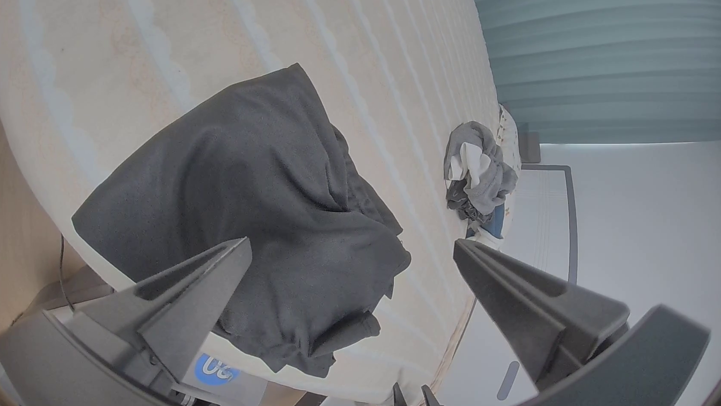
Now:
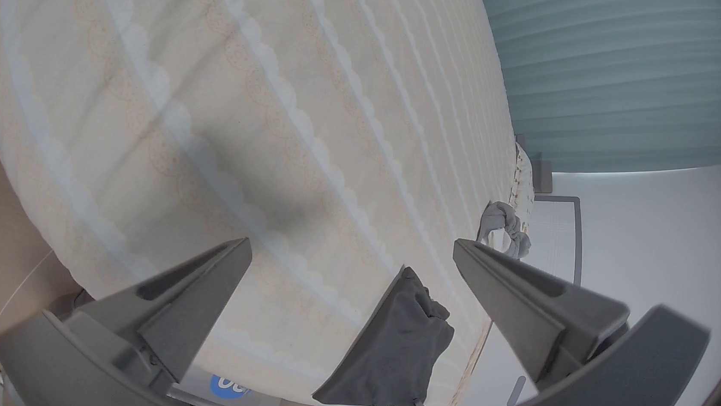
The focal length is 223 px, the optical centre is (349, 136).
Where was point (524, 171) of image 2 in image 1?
[508, 128]
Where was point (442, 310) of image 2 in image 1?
[387, 215]
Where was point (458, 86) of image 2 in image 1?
out of view
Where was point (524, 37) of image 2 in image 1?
out of view
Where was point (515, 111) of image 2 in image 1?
[499, 76]
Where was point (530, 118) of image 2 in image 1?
[514, 84]
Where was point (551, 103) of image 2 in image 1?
[536, 67]
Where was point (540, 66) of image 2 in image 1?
[523, 26]
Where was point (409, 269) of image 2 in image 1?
[297, 67]
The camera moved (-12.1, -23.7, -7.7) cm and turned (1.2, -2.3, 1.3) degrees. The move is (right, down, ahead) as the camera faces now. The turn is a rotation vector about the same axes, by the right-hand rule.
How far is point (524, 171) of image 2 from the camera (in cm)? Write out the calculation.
Same point in image 1: (508, 128)
Lens distortion: too large to triangulate
Estimated depth ≈ 111.1 cm
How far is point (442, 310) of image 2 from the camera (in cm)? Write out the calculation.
Same point in image 1: (387, 215)
Lens distortion: too large to triangulate
Estimated depth ≈ 35.0 cm
